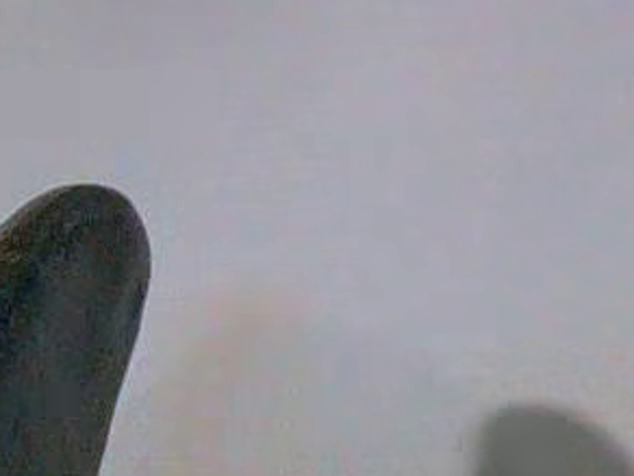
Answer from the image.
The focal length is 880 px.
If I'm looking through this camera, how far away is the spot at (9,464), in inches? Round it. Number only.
3
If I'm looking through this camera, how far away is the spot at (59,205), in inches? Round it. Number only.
4
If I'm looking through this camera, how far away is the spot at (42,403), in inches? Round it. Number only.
3
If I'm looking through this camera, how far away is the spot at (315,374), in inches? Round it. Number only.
6
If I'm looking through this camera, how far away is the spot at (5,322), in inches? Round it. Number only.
3
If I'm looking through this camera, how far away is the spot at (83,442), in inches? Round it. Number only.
3
